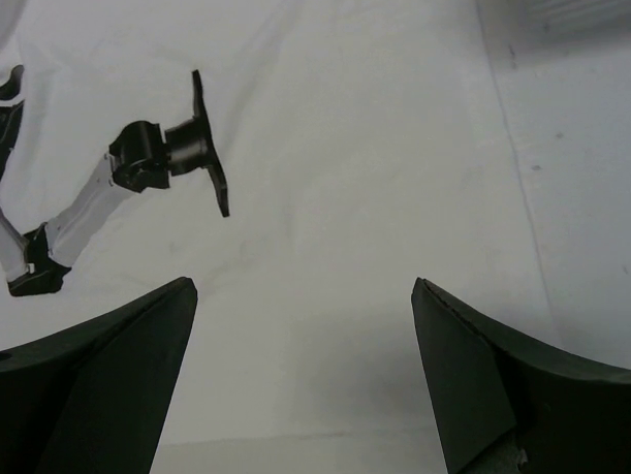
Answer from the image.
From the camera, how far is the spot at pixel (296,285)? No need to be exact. roughly 28 centimeters
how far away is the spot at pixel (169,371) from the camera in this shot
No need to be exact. roughly 13 centimeters
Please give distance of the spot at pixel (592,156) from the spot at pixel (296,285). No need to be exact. roughly 19 centimeters
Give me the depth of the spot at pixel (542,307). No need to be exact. roughly 23 centimeters
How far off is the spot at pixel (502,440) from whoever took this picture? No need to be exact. roughly 8 centimeters
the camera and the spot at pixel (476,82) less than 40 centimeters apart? yes
